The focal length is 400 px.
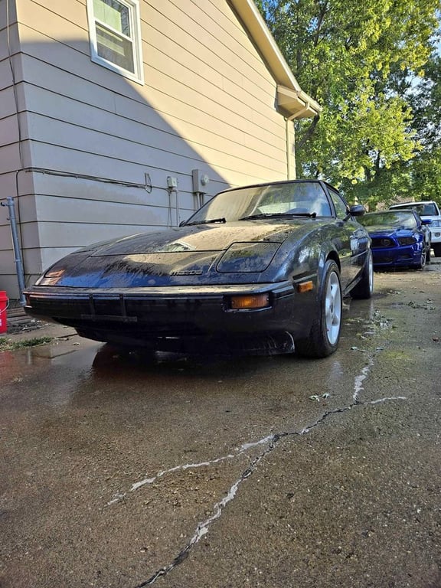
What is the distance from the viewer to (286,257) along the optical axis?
2320 mm

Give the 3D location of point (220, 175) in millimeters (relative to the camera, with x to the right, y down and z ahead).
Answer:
(8, -2349, 8000)

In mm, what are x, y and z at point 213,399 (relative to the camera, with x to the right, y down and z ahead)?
(-41, 589, 2254)

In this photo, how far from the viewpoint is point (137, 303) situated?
2250 millimetres

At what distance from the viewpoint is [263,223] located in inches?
120

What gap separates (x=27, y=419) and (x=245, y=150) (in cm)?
791

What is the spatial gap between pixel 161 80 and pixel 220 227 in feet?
15.0

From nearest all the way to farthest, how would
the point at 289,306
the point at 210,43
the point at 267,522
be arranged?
the point at 267,522 < the point at 289,306 < the point at 210,43

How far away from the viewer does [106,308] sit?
235 cm

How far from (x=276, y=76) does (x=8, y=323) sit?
8.81 m

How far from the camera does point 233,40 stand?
330 inches

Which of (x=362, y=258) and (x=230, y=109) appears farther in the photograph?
(x=230, y=109)

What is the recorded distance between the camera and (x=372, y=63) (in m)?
13.6

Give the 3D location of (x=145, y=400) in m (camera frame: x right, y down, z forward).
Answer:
(-0.43, 0.60, 2.29)

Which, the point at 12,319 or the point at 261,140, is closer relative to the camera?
the point at 12,319

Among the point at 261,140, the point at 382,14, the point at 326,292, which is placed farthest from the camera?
the point at 382,14

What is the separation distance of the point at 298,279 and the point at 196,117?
586cm

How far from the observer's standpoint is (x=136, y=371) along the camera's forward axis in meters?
2.78

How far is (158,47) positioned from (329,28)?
9.53 meters

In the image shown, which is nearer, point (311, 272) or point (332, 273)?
point (311, 272)

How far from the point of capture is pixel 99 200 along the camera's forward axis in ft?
17.9

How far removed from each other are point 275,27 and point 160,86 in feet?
31.3

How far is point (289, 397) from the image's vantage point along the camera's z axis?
7.30ft
